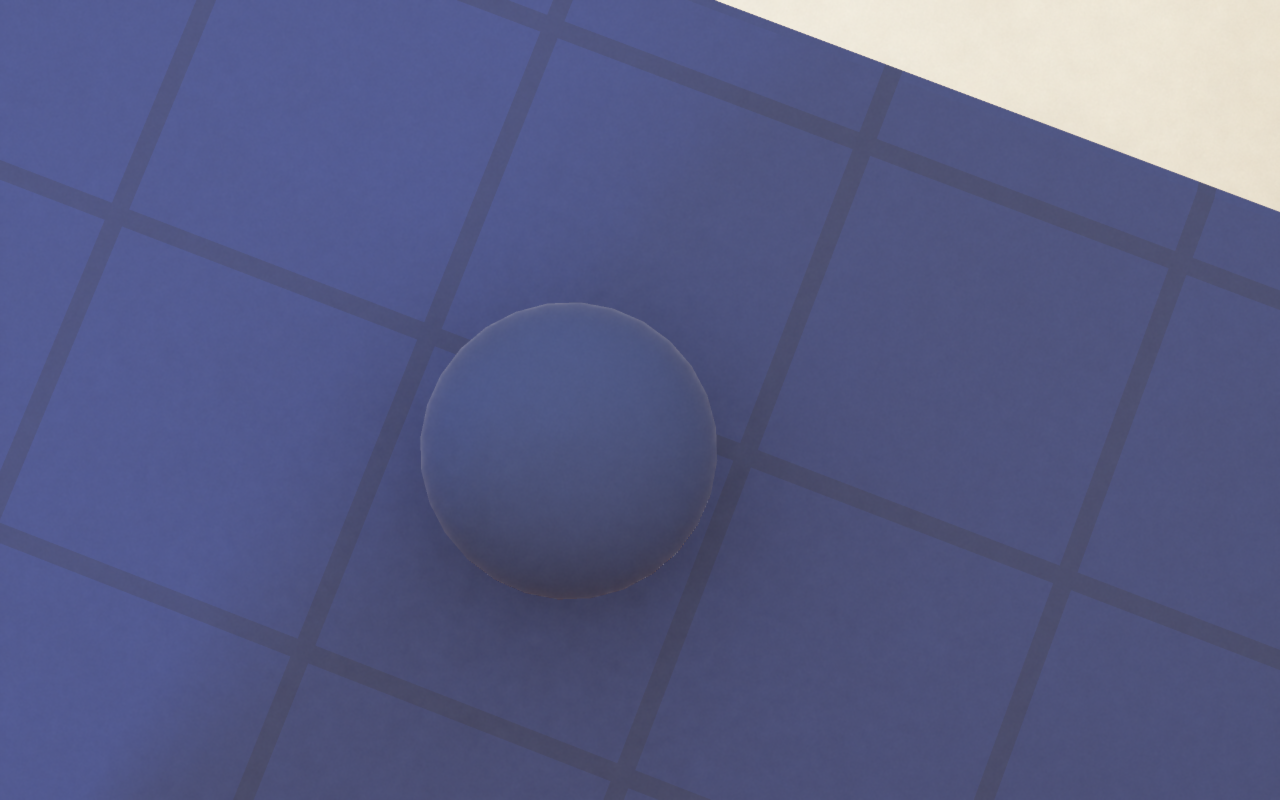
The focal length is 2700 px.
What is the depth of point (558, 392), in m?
0.344
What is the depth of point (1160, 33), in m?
1.020
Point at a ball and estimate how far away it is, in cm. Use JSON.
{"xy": [568, 450], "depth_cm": 34.3}
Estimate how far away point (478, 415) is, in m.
0.347
